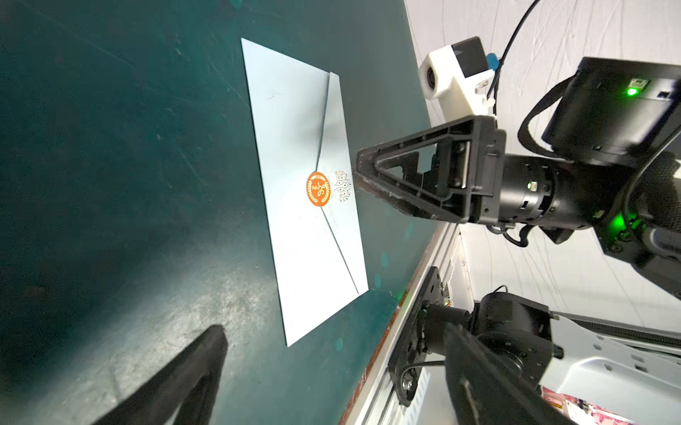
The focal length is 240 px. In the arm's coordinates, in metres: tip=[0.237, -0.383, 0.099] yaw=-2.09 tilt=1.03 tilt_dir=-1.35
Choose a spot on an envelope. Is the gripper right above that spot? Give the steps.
Envelope: at (294, 92)
Going straight down, the gripper lands at: (230, 304)
Gap right in the picture ≈ 0.045 m
Gap up in the picture ≈ 0.156 m
Picture right, in the arm's axes = (cos(yaw), sin(yaw)) = (cos(-2.09), sin(-2.09)) = (-0.496, -0.868)
Picture up, in the arm's axes = (-sin(yaw), cos(yaw)) = (0.868, -0.496)
Move = gap right × picture right + gap up × picture up = 0.045 × (-0.496, -0.868) + 0.156 × (0.868, -0.496) = (0.113, -0.116) m
Target = tip + move = (0.237, -0.383) + (0.113, -0.116) = (0.350, -0.499) m
Distance to move = √(0.113² + (-0.116)²) = 0.162 m
Lined up (within 0.02 m)? 0.162 ≥ 0.02, so no
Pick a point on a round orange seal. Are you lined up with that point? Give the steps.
Round orange seal: at (317, 182)
Going straight down, the gripper lands at: (230, 304)
Gap right in the picture ≈ 0.075 m
Gap up in the picture ≈ 0.088 m
Picture right, in the arm's axes = (cos(yaw), sin(yaw)) = (cos(-2.09), sin(-2.09)) = (-0.496, -0.868)
Picture up, in the arm's axes = (-sin(yaw), cos(yaw)) = (0.868, -0.496)
Move = gap right × picture right + gap up × picture up = 0.075 × (-0.496, -0.868) + 0.088 × (0.868, -0.496) = (0.039, -0.109) m
Target = tip + move = (0.237, -0.383) + (0.039, -0.109) = (0.276, -0.492) m
Distance to move = √(0.039² + (-0.109)²) = 0.116 m
Lined up (within 0.02 m)? 0.116 ≥ 0.02, so no
